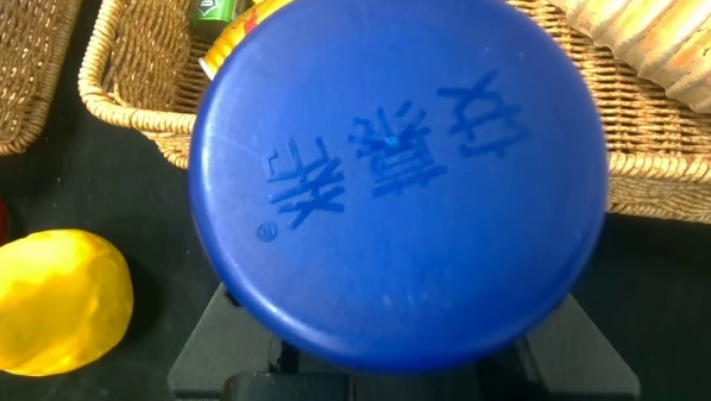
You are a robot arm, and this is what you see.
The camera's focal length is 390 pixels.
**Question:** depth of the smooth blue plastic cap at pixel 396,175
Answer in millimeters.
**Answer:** Approximately 59 millimeters

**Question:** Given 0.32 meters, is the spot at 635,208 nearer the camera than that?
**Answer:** Yes

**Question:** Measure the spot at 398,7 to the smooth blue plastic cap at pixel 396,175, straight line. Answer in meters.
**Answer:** Approximately 0.030 meters

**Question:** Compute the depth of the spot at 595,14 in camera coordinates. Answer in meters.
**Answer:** Approximately 0.203 meters

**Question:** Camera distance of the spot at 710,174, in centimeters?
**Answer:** Approximately 14.1 centimeters

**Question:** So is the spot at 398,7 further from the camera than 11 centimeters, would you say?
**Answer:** No

